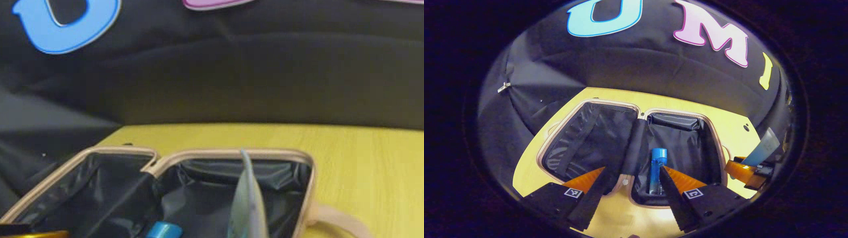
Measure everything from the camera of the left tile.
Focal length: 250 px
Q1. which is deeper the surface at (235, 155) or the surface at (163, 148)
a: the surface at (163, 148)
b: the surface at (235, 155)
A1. a

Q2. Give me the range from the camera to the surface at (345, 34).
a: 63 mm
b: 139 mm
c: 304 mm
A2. c

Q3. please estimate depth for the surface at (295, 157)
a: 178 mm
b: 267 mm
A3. b

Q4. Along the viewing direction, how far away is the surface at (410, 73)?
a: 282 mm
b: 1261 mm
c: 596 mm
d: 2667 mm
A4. a

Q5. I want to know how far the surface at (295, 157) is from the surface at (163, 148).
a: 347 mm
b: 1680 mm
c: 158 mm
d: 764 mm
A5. a

